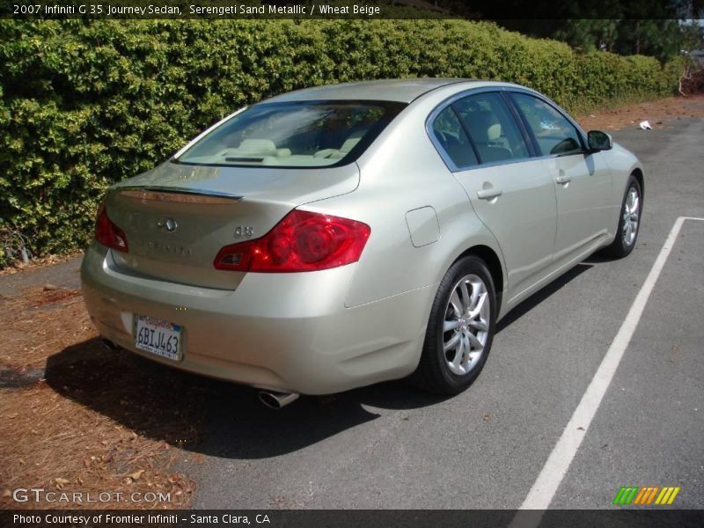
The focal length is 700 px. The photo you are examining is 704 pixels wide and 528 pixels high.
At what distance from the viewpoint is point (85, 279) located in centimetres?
367

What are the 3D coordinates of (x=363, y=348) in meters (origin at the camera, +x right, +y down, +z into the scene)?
(0.05, 0.38, 3.14)

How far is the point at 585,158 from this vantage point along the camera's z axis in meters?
5.24

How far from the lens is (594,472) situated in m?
3.09

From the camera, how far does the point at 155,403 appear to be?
12.6ft

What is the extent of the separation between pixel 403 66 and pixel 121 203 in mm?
9313

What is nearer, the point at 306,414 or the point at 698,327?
the point at 306,414

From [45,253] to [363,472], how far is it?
458 centimetres

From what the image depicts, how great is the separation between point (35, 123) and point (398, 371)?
4346 millimetres

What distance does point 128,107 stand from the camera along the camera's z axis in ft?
22.5

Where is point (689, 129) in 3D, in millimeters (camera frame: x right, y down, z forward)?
(9559, -3801, 19938)

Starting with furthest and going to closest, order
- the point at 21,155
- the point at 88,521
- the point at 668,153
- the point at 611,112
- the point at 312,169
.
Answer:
the point at 611,112 → the point at 668,153 → the point at 21,155 → the point at 312,169 → the point at 88,521

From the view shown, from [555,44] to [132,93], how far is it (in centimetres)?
1652

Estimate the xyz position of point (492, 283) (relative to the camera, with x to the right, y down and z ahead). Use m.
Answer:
(0.79, 0.11, 3.97)

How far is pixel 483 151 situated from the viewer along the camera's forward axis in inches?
164

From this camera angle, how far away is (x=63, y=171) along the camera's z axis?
6.45 meters

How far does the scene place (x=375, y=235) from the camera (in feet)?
10.3

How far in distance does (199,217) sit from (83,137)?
393cm

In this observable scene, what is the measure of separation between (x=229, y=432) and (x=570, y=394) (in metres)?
1.84

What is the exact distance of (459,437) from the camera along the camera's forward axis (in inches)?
135

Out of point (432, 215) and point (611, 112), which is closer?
point (432, 215)

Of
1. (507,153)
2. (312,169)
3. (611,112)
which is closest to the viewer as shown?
(312,169)

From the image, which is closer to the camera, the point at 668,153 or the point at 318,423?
the point at 318,423
